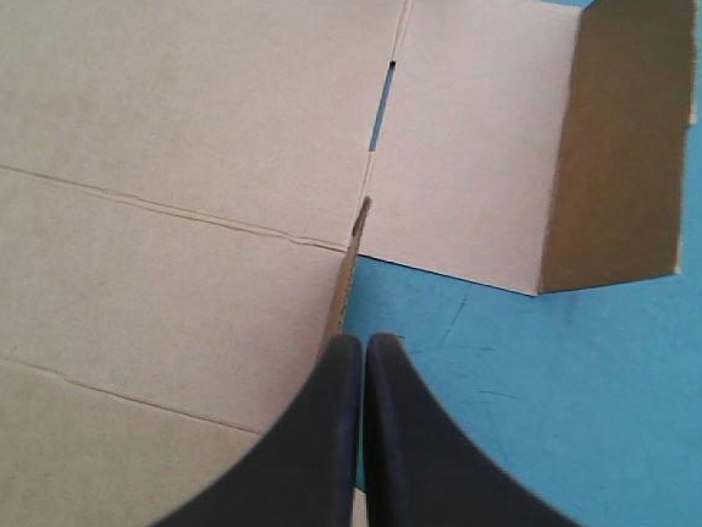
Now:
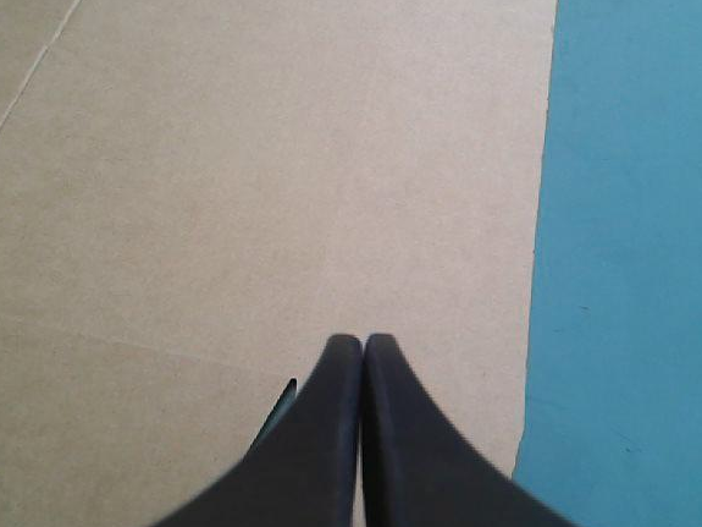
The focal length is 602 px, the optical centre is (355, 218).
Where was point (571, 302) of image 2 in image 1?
out of view
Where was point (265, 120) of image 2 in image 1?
hidden
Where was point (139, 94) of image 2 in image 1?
[215, 426]
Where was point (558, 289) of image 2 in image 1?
out of view
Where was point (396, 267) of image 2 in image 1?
out of view
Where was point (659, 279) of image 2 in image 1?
out of view
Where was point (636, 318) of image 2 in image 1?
out of view
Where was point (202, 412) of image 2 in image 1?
out of view
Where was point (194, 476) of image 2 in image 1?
out of view
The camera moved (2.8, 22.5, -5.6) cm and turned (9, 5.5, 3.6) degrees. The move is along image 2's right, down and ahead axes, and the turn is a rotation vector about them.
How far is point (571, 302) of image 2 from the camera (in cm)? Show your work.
In image 1: out of view, so can't triangulate
Depth by eye ≈ 29.4 cm
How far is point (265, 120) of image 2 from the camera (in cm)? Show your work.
In image 1: hidden, so can't triangulate
Depth by eye ≈ 33.1 cm
